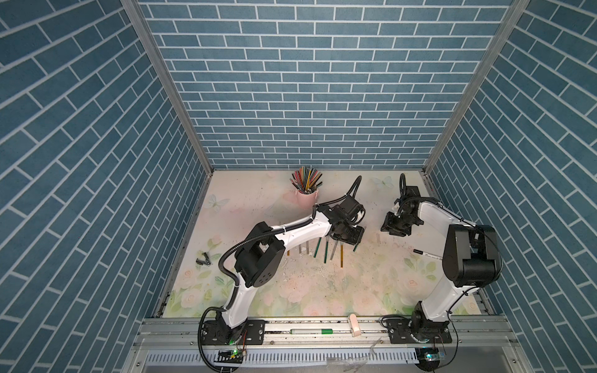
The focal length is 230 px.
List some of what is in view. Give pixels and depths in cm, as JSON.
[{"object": "aluminium front rail", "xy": [159, 344], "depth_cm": 74.1}, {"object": "beige eraser on rail", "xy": [357, 331], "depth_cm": 74.0}]
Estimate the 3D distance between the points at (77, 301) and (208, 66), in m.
0.817
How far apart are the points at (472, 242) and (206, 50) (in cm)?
102.1
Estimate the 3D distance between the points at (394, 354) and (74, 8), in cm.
126.1
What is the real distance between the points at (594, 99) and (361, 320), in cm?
86.2
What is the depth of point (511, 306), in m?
0.765
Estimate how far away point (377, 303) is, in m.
0.815
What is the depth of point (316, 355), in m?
0.716
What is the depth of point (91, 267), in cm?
59.0
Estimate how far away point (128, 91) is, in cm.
71.2
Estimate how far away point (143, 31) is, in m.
0.750
